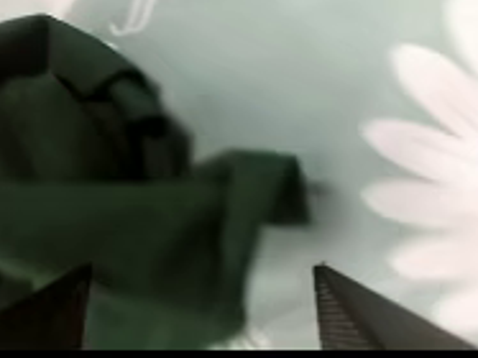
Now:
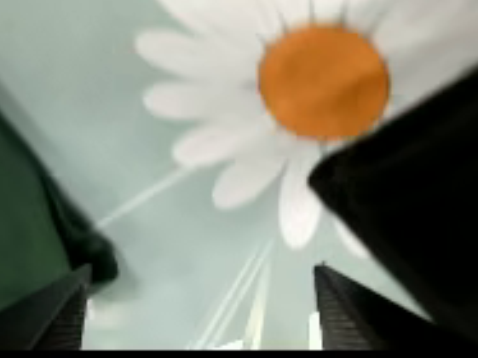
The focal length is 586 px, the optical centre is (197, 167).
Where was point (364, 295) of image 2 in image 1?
on the gripper
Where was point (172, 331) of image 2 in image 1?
out of view
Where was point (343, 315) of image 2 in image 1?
on the gripper
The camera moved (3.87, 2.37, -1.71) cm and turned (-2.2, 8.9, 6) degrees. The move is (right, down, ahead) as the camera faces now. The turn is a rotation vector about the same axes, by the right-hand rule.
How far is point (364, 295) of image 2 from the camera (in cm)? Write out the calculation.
Same point in image 1: it moves with the camera, so can't triangulate
Depth by eye ≈ 16.7 cm
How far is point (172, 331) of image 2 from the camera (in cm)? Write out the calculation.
Same point in image 1: out of view, so can't triangulate
Depth by eye ≈ 26.5 cm
